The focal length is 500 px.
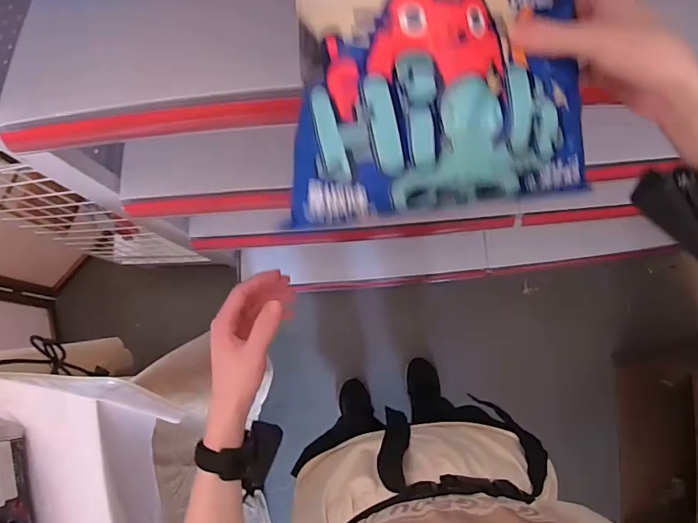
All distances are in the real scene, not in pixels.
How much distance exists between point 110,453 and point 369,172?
591mm

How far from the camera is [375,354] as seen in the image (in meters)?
1.49

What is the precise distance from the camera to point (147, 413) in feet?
2.16

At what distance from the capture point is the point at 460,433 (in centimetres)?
57.6

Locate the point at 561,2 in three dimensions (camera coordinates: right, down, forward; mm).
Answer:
(130, -154, 253)

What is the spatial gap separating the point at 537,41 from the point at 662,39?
7.7 centimetres

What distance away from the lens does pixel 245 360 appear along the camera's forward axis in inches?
17.43

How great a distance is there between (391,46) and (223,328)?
0.32 metres

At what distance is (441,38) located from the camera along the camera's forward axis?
0.23 m

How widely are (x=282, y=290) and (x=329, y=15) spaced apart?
0.31m

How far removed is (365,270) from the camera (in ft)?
4.85

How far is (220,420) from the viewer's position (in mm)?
443

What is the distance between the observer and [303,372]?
147.6 cm

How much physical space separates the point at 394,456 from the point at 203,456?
0.662ft

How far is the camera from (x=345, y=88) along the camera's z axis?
24.1cm

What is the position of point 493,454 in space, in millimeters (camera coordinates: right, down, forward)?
(162, 231, 533)

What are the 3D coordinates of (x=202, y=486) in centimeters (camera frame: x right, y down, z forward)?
(-14.3, 22.7, 44.1)
